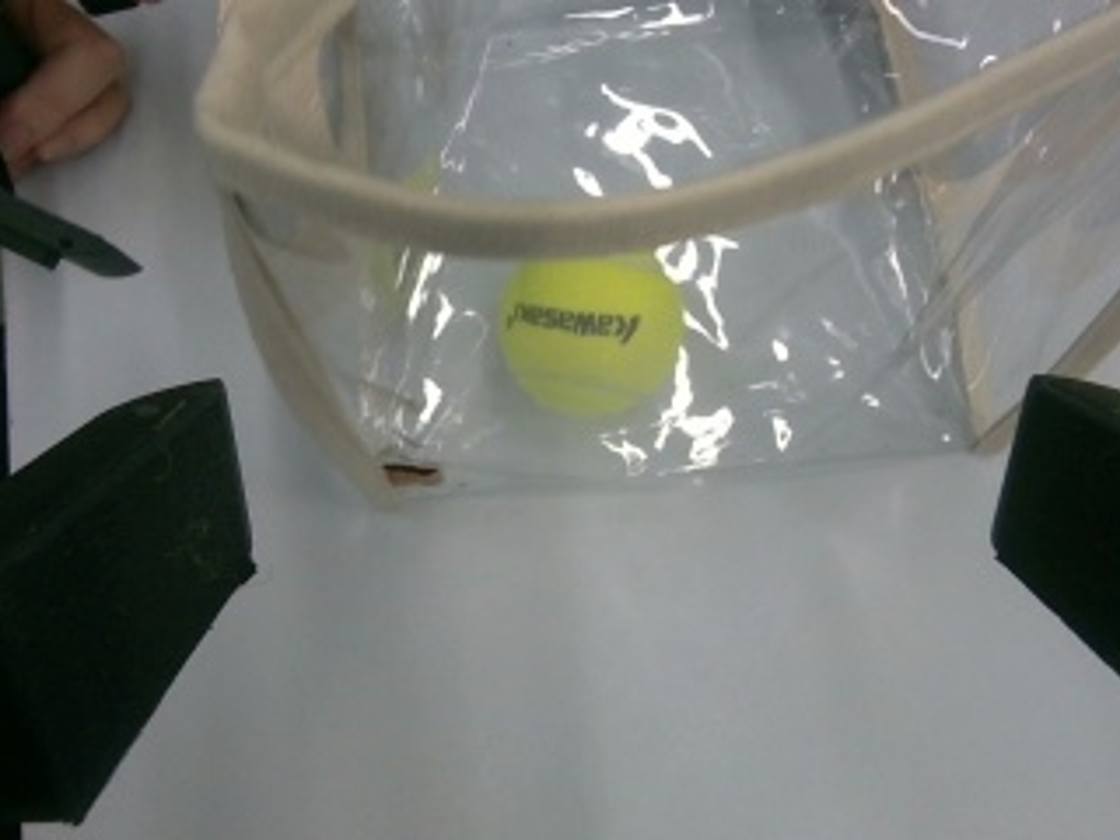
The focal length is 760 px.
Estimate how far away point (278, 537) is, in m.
0.294
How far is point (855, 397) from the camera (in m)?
0.308
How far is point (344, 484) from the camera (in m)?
0.298
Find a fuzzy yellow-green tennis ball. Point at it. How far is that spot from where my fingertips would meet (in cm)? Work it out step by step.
Where the fingertips would meet: pixel (625, 463), depth ≈ 11.2 cm
Fuzzy yellow-green tennis ball: pixel (589, 309), depth ≈ 24.7 cm
Forward = object depth − fingertip depth = 24.7 − 11.2 = 13.5 cm
Right of the fingertips ≈ -0.1 cm
Down from the fingertips ≈ -4.2 cm
Total distance = √(forward² + right² + down²) = √(13.5² + (-0.1)² + (-4.2)²) = 14.1 cm
